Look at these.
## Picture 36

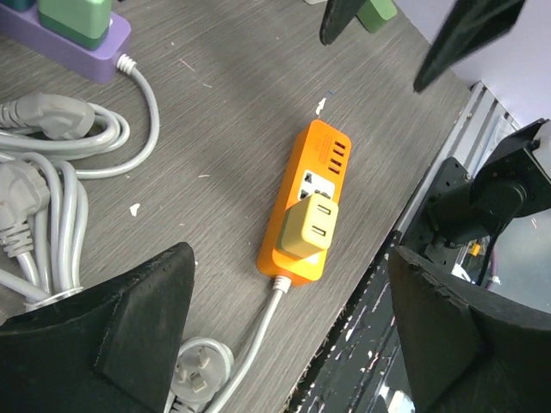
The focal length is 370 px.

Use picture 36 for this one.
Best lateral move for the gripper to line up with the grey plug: left.
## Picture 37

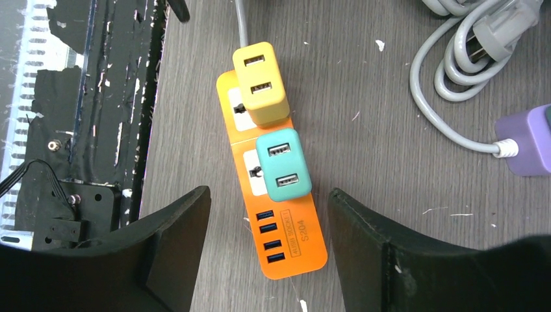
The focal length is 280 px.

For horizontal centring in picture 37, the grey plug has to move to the left.
